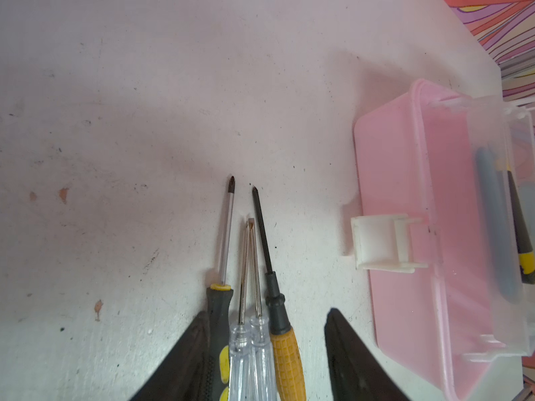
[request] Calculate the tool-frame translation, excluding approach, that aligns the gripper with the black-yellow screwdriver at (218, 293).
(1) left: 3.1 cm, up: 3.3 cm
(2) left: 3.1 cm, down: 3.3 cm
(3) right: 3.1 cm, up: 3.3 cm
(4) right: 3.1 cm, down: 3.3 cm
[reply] 2
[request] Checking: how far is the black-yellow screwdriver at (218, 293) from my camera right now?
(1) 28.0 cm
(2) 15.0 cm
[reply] 2
